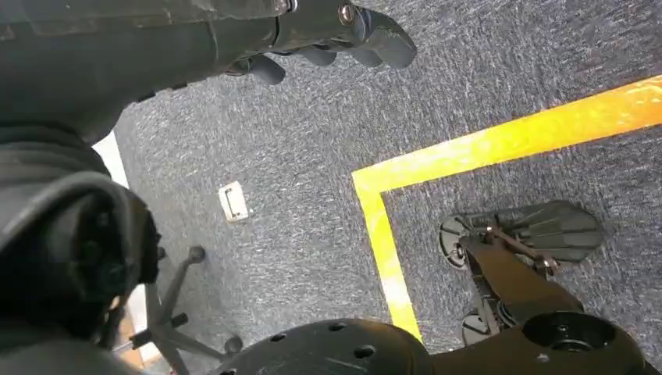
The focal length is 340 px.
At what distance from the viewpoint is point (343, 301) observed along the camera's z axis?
2.303 ft

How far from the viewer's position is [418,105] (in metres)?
0.529

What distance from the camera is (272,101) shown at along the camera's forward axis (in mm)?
731

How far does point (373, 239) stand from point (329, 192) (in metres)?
0.134

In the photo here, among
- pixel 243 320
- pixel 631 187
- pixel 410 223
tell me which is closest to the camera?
pixel 631 187

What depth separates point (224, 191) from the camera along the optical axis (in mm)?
885

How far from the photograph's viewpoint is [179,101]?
3.107 ft

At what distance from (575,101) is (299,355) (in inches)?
17.83

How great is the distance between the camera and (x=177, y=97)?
37.47 inches

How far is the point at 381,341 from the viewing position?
13.8 cm

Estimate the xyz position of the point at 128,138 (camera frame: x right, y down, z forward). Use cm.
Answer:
(-73.9, -17.8, 117.4)

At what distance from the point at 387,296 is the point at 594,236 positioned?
343 mm

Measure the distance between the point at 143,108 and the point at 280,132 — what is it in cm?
63.2

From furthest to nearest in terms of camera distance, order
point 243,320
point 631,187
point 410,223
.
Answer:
1. point 243,320
2. point 410,223
3. point 631,187

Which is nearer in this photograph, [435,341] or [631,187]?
[631,187]

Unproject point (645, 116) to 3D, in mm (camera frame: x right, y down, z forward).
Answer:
(353, -83, 378)

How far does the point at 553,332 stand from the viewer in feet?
0.652

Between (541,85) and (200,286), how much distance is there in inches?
40.34

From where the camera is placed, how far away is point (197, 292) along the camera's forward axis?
1.057 m

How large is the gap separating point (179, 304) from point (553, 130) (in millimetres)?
1183

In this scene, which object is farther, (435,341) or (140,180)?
(140,180)

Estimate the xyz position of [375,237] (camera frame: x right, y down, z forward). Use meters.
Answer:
(0.071, 0.089, 0.612)

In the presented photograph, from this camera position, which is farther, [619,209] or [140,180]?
[140,180]
